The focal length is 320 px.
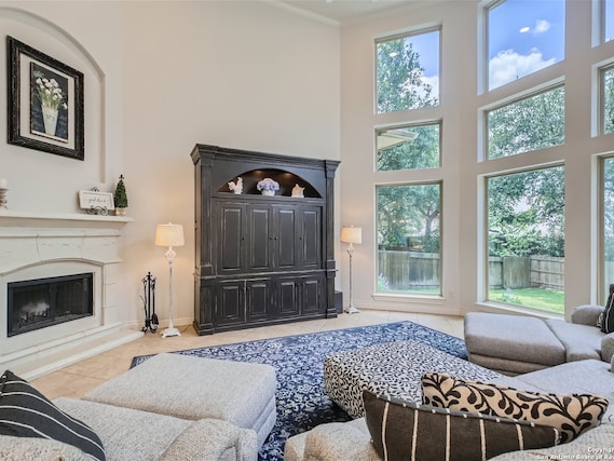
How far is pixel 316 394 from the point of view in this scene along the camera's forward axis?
2575 millimetres

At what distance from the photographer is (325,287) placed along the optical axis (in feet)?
16.8

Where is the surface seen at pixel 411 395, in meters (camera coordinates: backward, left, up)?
(-1.80, -0.57, -0.90)

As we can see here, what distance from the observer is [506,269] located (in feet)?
16.2

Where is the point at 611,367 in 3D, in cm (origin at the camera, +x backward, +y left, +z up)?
(-218, -195, -88)

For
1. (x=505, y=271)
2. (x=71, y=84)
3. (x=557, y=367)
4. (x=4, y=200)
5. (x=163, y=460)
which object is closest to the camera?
(x=163, y=460)

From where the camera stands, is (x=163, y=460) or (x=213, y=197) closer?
(x=163, y=460)

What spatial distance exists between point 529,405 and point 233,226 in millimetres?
3886

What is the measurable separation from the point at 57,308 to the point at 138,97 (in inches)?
113

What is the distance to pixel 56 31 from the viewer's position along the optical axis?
3558 mm

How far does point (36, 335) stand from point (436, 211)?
18.5 feet

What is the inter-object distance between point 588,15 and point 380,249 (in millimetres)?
3953

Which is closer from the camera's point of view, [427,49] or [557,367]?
[557,367]

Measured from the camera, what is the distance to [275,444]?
6.44 feet

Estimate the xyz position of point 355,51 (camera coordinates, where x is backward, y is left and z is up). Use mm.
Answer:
(-5836, -859, 3207)

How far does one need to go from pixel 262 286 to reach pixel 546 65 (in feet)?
15.9

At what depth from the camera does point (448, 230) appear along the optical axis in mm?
5339

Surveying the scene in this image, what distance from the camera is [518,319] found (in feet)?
11.3

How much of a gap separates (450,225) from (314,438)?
4812 millimetres

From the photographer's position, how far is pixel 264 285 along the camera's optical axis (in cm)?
462

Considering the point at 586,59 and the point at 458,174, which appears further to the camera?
the point at 458,174

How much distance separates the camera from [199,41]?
4765 millimetres

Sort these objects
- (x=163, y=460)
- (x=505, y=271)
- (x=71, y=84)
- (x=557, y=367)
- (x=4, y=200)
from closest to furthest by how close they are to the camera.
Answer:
(x=163, y=460)
(x=557, y=367)
(x=4, y=200)
(x=71, y=84)
(x=505, y=271)
